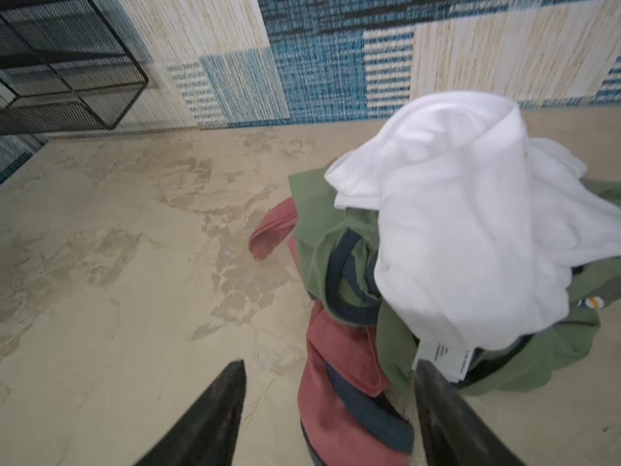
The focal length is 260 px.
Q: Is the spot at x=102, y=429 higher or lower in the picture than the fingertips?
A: lower
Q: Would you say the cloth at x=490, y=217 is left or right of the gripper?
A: right
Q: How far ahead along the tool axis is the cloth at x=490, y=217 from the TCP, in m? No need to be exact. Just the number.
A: 0.06
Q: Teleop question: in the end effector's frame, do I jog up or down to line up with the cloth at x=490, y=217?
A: up
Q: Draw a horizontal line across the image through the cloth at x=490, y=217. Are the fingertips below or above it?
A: below
